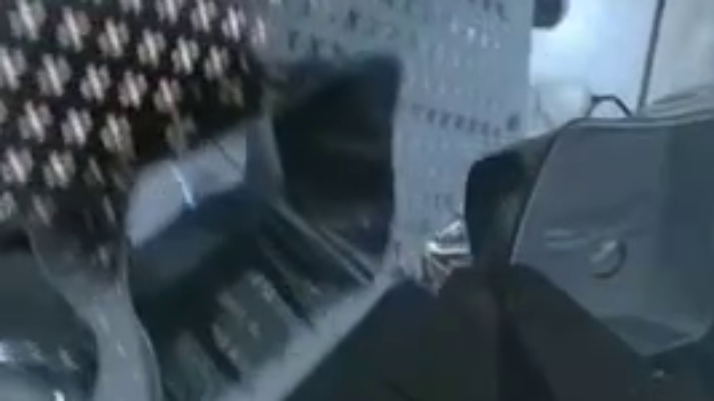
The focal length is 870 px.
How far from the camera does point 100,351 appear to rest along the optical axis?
230mm

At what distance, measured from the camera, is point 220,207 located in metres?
0.255

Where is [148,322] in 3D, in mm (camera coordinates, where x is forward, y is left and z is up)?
(241, 56, -33)

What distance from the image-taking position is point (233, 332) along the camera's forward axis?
0.836ft

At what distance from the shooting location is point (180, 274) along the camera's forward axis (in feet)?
0.826

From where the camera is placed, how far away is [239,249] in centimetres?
26.1

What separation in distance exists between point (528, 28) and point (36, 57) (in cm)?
22.1

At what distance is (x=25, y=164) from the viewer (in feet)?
0.656

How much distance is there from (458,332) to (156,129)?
155mm

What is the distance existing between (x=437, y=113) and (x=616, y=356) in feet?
0.836

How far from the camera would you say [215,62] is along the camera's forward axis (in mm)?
228

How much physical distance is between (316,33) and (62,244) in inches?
3.60

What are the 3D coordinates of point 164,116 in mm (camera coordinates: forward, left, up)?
(223, 49, 22)

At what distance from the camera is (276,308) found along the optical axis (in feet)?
0.852

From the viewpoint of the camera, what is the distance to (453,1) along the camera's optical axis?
11.81 inches

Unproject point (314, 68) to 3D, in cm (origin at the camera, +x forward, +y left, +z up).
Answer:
(26.0, 1.3, 4.0)

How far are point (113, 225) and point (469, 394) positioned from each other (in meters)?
0.173

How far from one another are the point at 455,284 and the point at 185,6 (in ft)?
0.451

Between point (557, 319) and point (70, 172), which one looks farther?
point (70, 172)
